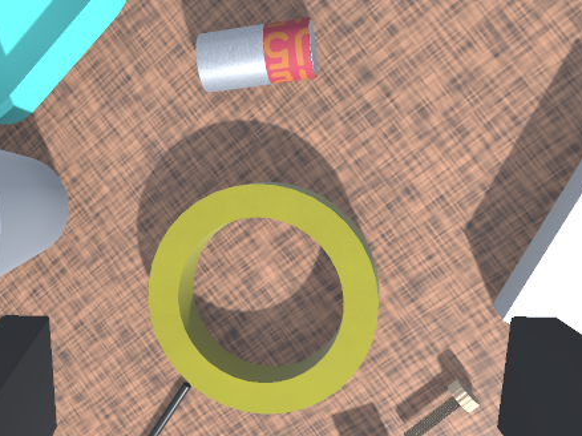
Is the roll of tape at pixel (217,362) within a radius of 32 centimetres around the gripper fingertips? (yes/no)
yes
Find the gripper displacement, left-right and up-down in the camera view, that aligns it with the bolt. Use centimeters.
right: 9.0 centimetres, down: 9.7 centimetres
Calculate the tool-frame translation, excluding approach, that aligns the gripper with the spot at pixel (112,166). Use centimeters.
left: 6.6 centimetres, up: 0.4 centimetres
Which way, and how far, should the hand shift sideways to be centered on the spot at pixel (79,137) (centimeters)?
left: 8.3 centimetres
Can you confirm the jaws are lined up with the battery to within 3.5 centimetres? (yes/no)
no
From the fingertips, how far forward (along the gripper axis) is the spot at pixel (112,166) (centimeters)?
around 22.0 centimetres
